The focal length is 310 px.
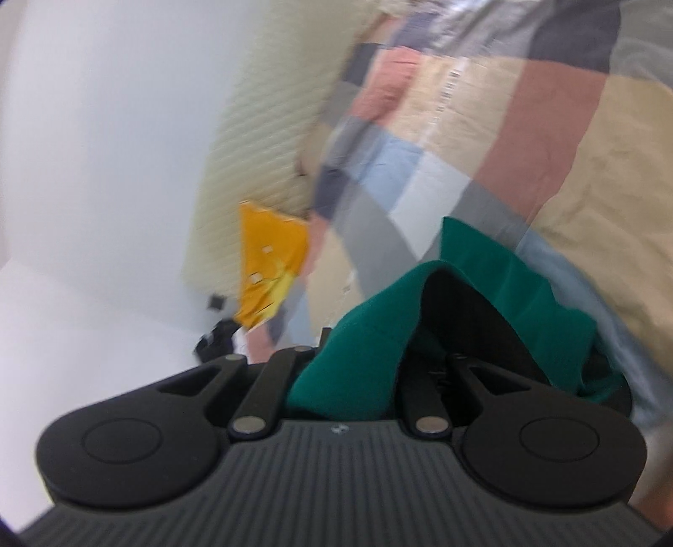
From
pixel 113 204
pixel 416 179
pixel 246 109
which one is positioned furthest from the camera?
pixel 113 204

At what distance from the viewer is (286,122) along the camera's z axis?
1.094 m

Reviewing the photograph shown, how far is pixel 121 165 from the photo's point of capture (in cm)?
114.7

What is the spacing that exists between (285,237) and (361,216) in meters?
0.477

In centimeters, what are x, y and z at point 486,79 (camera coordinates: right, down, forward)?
(25.8, -32.2, 44.8)

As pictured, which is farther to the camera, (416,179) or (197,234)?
(197,234)

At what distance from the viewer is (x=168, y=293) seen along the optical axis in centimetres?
156.5

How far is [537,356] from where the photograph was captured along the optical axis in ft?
0.730

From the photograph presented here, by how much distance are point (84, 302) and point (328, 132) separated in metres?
1.714

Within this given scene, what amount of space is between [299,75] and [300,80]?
0.061 feet

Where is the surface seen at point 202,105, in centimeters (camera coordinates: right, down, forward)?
(-57.7, -63.6, 108.5)

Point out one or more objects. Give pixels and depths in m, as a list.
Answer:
- patchwork bed cover [526,126]: 0.349 m

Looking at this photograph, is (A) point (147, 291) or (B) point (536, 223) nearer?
(B) point (536, 223)

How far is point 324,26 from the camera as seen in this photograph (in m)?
0.894

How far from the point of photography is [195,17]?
0.872m

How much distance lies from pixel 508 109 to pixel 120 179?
1.539 metres

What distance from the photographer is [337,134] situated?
2.843 ft

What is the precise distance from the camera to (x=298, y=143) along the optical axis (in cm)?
113.6
